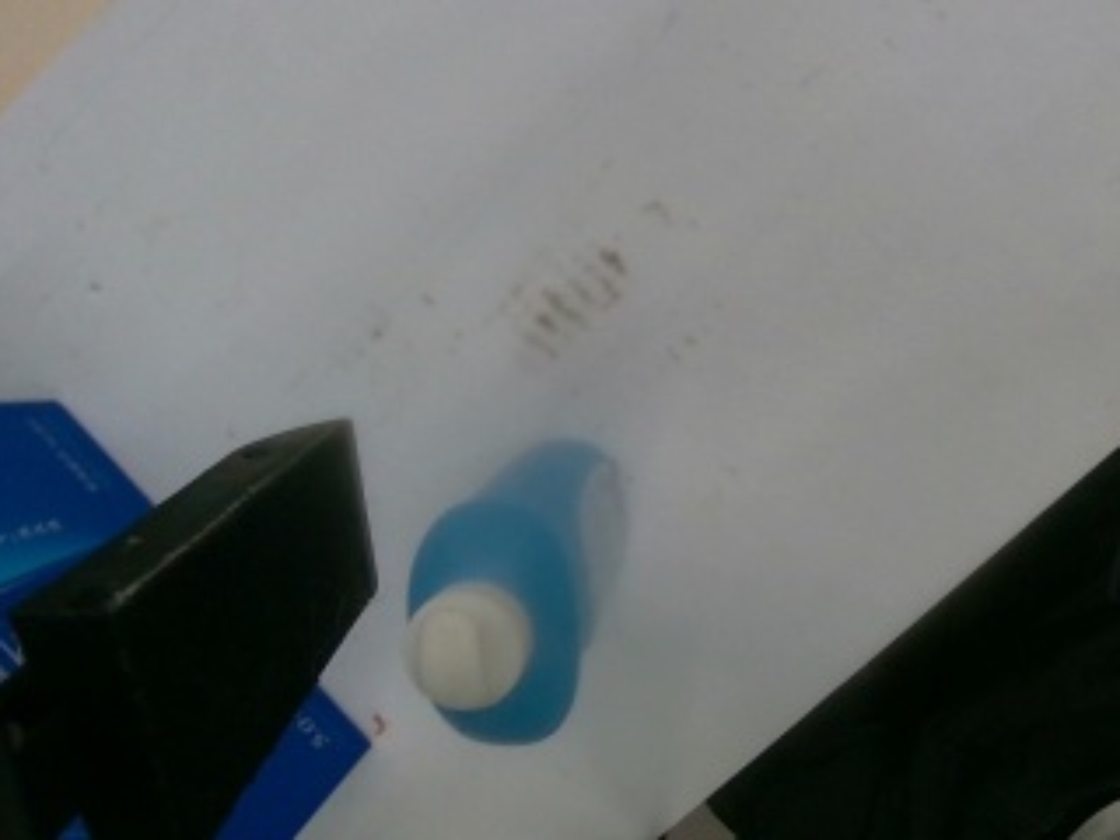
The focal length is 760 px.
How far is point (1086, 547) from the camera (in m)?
0.47
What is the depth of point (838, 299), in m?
0.38
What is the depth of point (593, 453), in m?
0.38
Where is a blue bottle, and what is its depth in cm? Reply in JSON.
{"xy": [519, 551], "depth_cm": 22.7}
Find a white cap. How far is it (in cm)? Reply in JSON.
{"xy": [467, 642], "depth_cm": 19.7}
